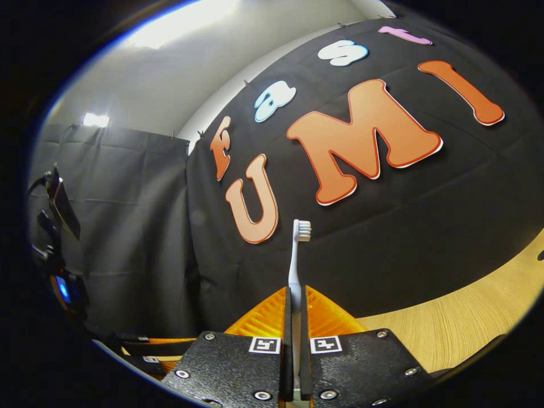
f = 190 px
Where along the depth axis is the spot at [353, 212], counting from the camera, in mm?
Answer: 409 millimetres
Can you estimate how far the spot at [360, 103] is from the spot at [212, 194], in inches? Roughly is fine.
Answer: 31 inches
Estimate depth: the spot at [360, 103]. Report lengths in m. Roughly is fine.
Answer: 0.38 metres
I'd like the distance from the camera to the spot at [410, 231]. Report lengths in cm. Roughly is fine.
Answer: 31 centimetres
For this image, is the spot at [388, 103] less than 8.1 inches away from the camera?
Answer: No
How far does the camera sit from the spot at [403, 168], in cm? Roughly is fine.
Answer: 32 centimetres
